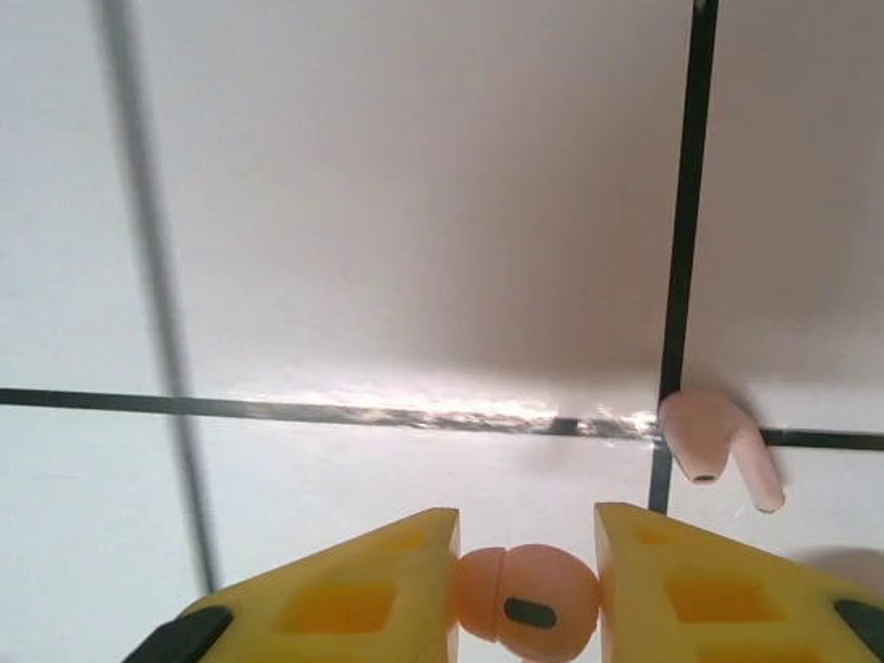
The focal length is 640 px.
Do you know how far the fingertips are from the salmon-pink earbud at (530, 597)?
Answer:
0.9 cm, roughly.
